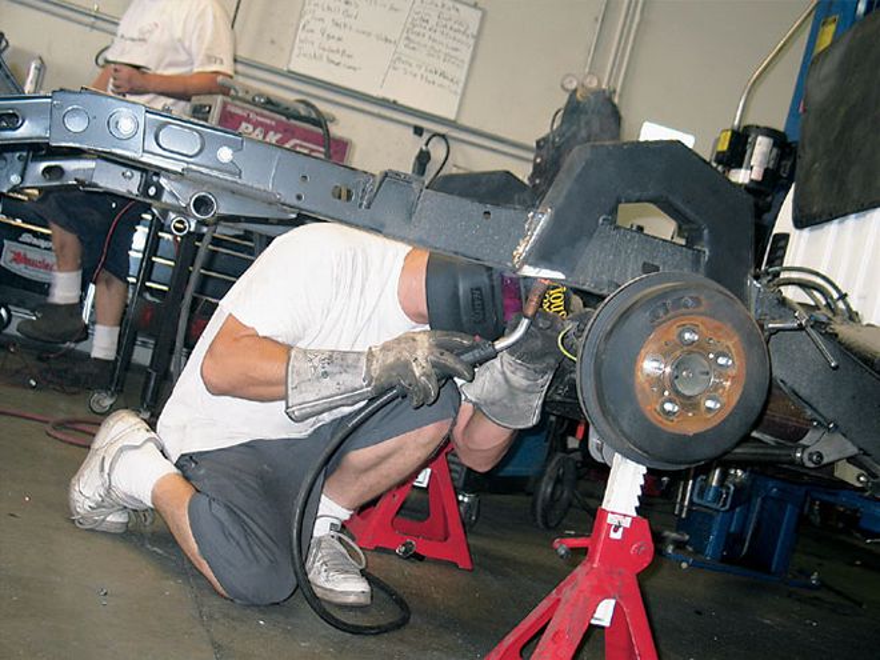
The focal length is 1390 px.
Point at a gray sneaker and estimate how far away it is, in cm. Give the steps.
Location: (98, 475)
Edge pixels: (91, 528), (128, 411)
Size in the image = sqrt((128 - 91)^2 + (528 - 411)^2) = 123 px
True size: about 22.8 cm
Depth = focal length * true size / size in the image = 1390 * 22.8 / 123 = 257.7 cm
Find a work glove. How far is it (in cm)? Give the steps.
Location: (375, 372)
Edge pixels: (287, 388), (474, 344)
Size in the image = sqrt((474 - 287)^2 + (388 - 344)^2) = 192 px
True size: about 31.5 cm
Depth = focal length * true size / size in the image = 1390 * 31.5 / 192 = 228.0 cm
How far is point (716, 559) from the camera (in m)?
3.83
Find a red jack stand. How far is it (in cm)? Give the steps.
Location: (418, 531)
Edge pixels: (347, 526), (460, 518)
Size in the image = sqrt((460 - 347)^2 + (526 - 518)^2) = 113 px
True size: about 24.6 cm
Depth = focal length * true size / size in the image = 1390 * 24.6 / 113 = 302.6 cm
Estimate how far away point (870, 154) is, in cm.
238.5
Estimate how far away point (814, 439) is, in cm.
226.1
